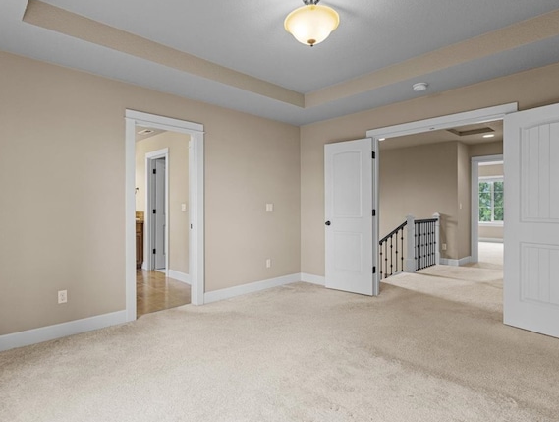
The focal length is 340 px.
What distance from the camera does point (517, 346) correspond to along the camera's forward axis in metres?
2.92

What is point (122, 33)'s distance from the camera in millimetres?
2854

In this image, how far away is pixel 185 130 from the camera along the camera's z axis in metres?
4.12

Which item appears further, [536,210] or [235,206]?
[235,206]

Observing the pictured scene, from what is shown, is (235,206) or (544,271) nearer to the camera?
(544,271)

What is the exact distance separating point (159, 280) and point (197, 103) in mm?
3038

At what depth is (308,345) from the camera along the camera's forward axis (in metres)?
2.93

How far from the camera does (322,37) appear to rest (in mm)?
2456

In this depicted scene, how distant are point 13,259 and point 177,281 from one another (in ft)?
9.42

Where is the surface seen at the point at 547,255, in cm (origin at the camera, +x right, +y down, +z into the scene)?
(248, 41, 318)

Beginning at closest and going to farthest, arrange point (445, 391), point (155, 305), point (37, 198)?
point (445, 391), point (37, 198), point (155, 305)

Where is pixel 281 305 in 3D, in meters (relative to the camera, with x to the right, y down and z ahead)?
(0.02, 1.15, 4.13)

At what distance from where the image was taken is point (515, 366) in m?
2.57

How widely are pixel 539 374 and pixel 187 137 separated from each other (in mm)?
5082

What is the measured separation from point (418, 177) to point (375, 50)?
5.10 metres

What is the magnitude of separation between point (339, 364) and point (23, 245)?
112 inches

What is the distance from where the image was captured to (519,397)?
2143mm

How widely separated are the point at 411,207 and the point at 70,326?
7.02 meters

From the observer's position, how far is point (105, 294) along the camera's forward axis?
11.2 ft

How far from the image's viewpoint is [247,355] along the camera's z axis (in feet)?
9.01

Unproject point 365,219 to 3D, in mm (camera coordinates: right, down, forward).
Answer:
(1170, 119, 4618)

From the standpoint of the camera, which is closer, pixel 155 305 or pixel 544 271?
pixel 544 271

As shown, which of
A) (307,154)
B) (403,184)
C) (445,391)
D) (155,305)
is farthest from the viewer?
(403,184)
